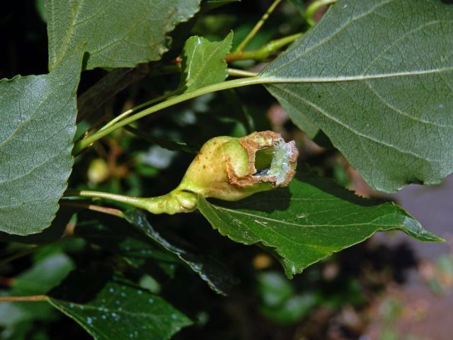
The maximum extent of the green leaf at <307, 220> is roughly 4.4 centimetres.
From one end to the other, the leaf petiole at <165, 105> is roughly 3.7 centimetres.
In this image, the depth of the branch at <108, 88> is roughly 18.5 centimetres.
